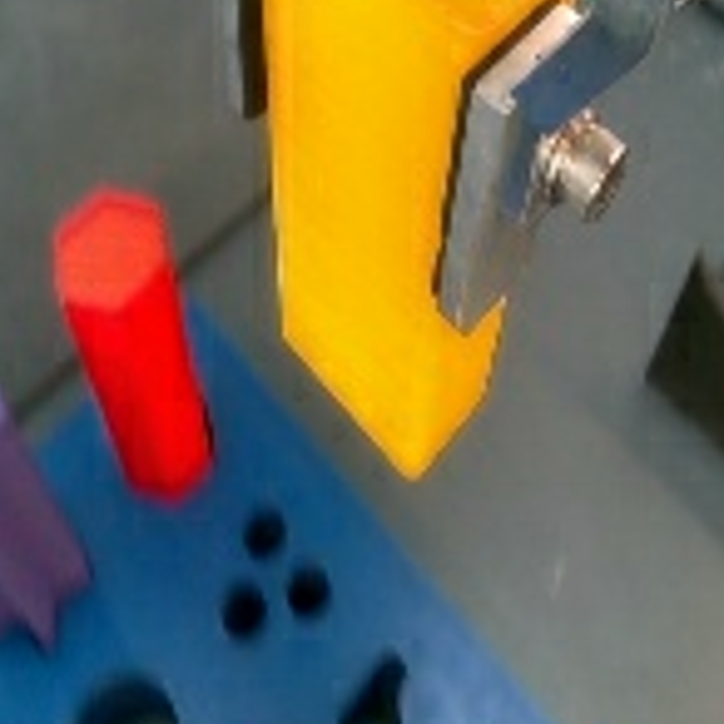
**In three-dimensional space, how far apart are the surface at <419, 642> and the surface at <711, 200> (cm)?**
Approximately 29.6 centimetres.

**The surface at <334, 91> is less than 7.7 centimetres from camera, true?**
no

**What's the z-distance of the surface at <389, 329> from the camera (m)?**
Estimated at 0.166 metres.

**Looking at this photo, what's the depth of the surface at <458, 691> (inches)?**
It's 11.8 inches away.

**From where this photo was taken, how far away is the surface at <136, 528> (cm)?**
I'd estimate 32.4 centimetres.

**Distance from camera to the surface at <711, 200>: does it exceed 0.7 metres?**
no

